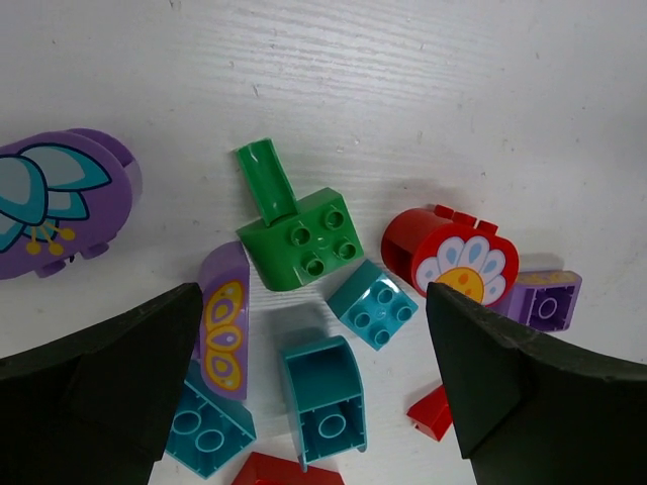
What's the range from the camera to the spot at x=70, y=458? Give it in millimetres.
about 75 millimetres
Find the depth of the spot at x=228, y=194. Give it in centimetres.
about 17.3 centimetres
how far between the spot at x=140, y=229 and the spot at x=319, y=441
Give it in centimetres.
about 12.5 centimetres
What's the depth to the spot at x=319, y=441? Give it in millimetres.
about 184 millimetres
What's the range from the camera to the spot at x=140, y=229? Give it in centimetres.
about 16.6 centimetres
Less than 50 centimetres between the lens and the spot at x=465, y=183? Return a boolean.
true
